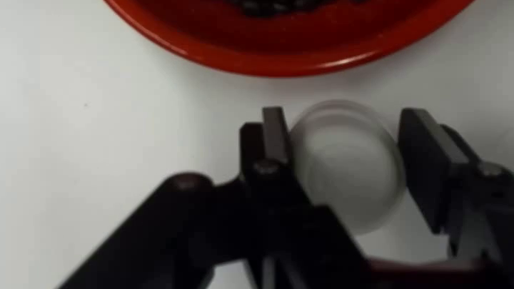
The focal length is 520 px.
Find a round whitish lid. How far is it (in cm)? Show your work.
Position in the image: (345, 150)
Opposite edges: (310, 107), (386, 219)
Apparent size = √((386 − 310)² + (219 − 107)²) = 135 px
Actual size ≈ 3.9 cm
Depth = focal length × actual size ÷ apparent size = 520 × 3.9 ÷ 135 = 15.0 cm
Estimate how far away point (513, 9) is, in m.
0.201
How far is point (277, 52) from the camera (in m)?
0.171
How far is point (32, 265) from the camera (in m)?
0.234
